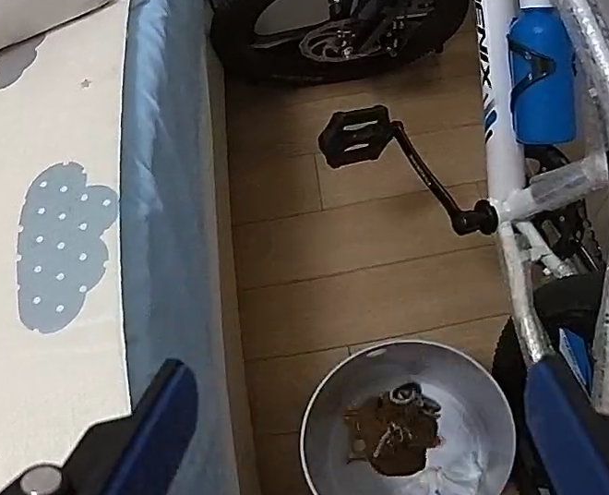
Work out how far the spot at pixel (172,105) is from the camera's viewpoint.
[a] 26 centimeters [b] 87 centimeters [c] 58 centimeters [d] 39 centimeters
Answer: c
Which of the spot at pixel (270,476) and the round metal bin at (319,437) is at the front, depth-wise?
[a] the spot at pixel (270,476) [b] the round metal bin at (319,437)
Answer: b
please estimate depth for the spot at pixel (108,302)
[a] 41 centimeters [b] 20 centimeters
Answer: a
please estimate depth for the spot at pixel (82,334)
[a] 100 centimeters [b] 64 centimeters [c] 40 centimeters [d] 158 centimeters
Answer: c
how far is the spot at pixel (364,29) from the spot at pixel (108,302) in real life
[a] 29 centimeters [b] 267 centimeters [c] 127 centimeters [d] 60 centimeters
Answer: d
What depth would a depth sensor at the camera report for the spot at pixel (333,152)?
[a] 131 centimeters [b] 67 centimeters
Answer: b
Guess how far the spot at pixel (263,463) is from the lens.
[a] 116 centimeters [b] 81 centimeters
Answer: b
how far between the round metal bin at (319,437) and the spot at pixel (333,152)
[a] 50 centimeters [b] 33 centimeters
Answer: b
